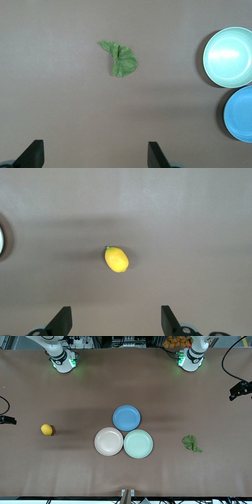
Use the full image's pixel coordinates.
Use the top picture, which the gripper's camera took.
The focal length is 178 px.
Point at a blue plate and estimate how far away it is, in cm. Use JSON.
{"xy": [238, 114], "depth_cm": 60.0}
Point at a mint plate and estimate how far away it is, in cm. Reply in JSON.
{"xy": [229, 57], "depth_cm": 58.2}
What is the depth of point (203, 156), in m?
0.623
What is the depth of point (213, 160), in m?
0.623
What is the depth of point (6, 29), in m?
0.596
